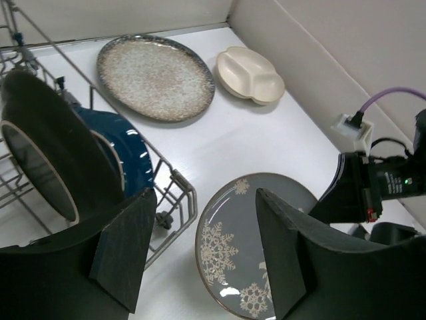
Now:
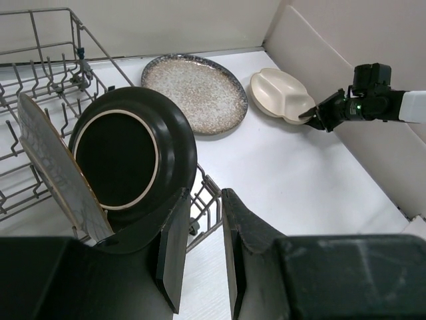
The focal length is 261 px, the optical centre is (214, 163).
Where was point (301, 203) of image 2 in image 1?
hidden
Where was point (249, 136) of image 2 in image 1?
[219, 120]
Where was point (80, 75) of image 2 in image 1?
[22, 64]
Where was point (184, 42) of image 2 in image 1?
[141, 21]
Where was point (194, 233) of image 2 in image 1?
[167, 227]
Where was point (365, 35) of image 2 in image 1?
[330, 9]
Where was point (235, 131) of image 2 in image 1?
[204, 115]
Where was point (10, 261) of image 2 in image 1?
on the gripper
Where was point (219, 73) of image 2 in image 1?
[183, 53]
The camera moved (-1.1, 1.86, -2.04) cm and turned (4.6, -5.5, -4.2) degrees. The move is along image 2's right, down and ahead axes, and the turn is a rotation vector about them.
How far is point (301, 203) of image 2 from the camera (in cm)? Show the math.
In image 1: hidden, so can't triangulate
Depth by eye ≈ 60.5 cm
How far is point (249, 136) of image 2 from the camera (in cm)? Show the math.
In image 1: (219, 120)
Lens distortion: small
Without the rotation = (219, 120) rotated by (-4.6, 5.5, 4.2) degrees = (246, 142)
Disparity in y = 142 - 136 = 6 px, too small to triangulate
Depth by eye ≈ 66.2 cm
